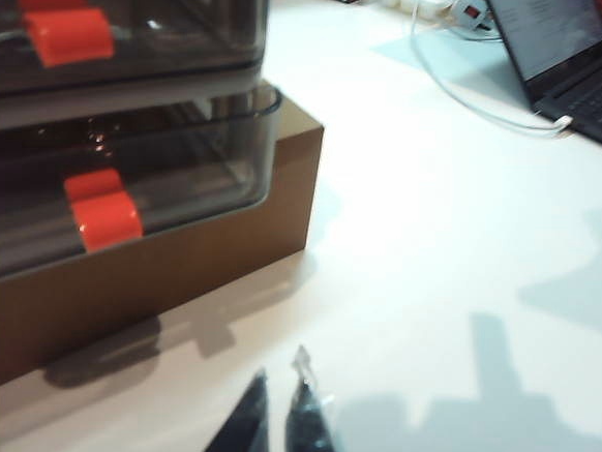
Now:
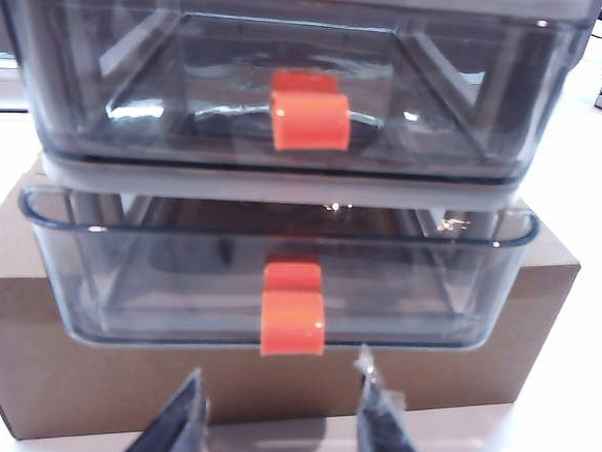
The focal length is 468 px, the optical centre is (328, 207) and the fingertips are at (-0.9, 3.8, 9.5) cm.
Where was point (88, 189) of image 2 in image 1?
out of view
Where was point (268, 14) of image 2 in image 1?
out of view
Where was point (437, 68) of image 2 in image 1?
out of view
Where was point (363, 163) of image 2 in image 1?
[126, 70]
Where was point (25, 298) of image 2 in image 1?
out of view
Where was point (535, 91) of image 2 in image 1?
out of view
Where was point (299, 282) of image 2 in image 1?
[100, 186]
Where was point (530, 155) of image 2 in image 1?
[262, 42]
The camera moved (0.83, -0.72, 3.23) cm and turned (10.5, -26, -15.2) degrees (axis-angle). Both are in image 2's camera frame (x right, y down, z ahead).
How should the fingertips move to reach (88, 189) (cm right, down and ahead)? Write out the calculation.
Same point in image 1: out of view, so can't triangulate
Estimated depth ≈ 11.2 cm
Right of the camera = (x - centre x) · depth / focal length = (88 - 328) · 11.2 / 468 = -5.7 cm
Down from the camera = (y - centre y) · depth / focal length = (189 - 207) · 11.2 / 468 = -0.4 cm
From the fingertips = (right, down, depth) - fingertips = (-5.7, -0.4, 11.2) - (-0.9, 3.8, 9.5) = (-4.8, -4.2, 1.7) cm
If I closed now, would that point be between the fingertips? no
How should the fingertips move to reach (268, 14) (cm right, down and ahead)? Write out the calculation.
Same point in image 1: out of view, so can't triangulate
Estimated depth ≈ 9.7 cm
Right of the camera = (x - centre x) · depth / focal length = (268 - 328) · 9.7 / 468 = -1.2 cm
Down from the camera = (y - centre y) · depth / focal length = (14 - 207) · 9.7 / 468 = -4.0 cm
From the fingertips = (right, down, depth) - fingertips = (-1.2, -4.0, 9.7) - (-0.9, 3.8, 9.5) = (-0.3, -7.8, 0.2) cm
If I closed now, would that point be between the fingertips? no
